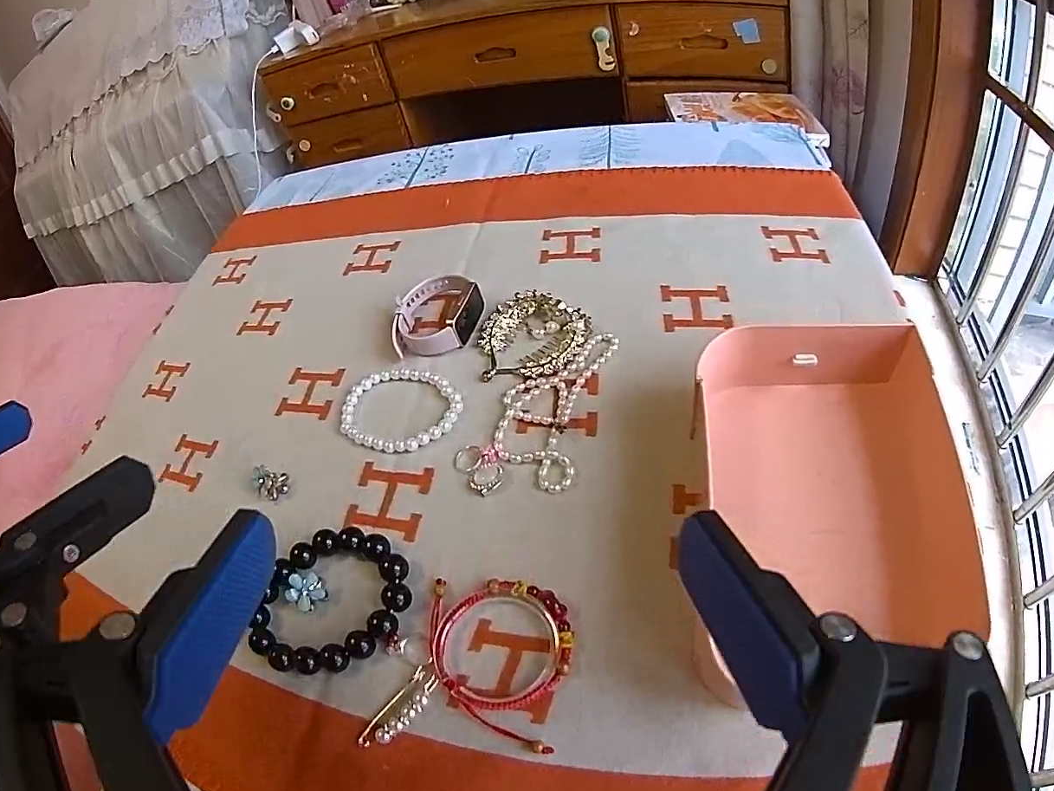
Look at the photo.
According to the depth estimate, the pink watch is 34.0 centimetres from the camera.
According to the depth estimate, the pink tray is 22.3 centimetres from the camera.
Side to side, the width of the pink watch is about 6.4 centimetres.
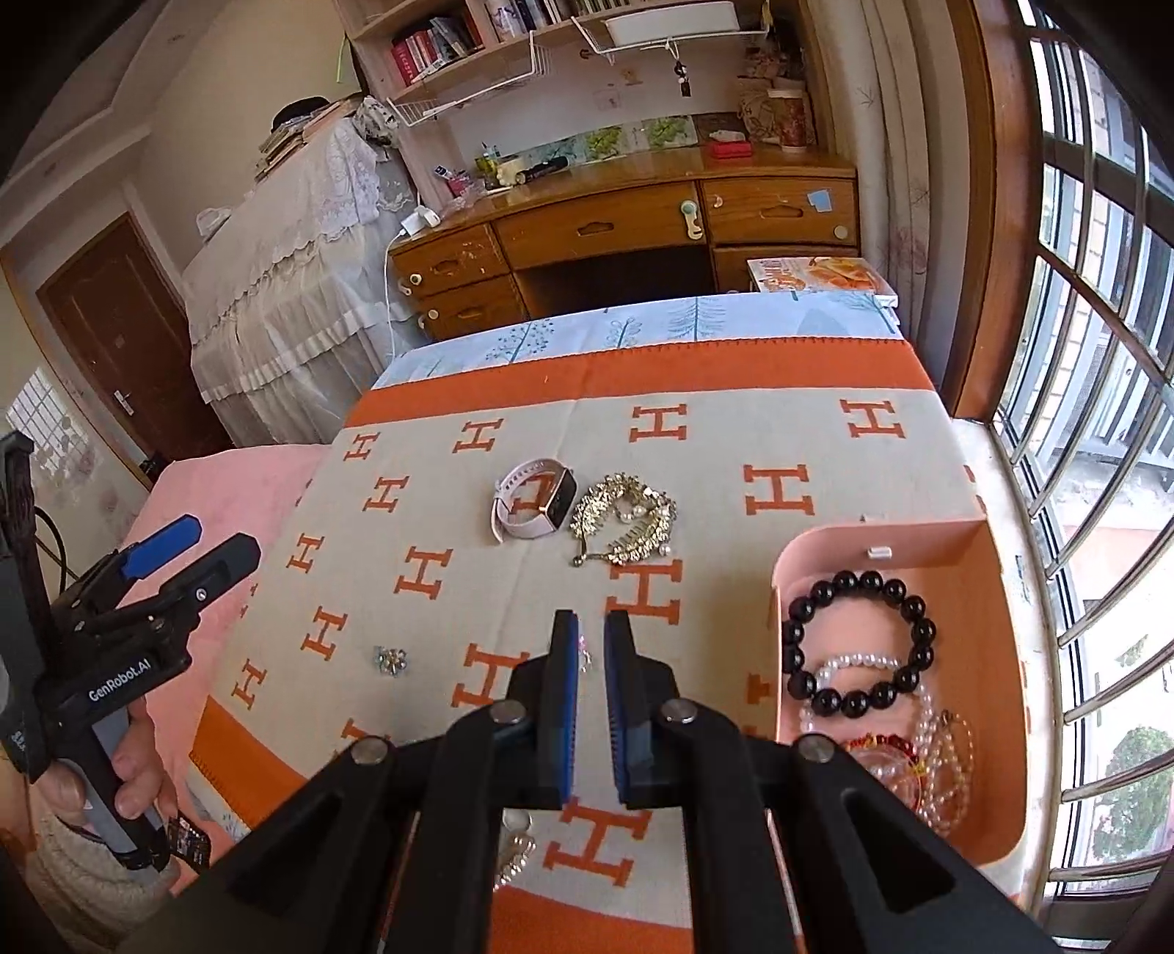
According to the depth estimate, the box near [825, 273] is 63.1 centimetres from the camera.
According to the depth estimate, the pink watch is 30.5 centimetres from the camera.
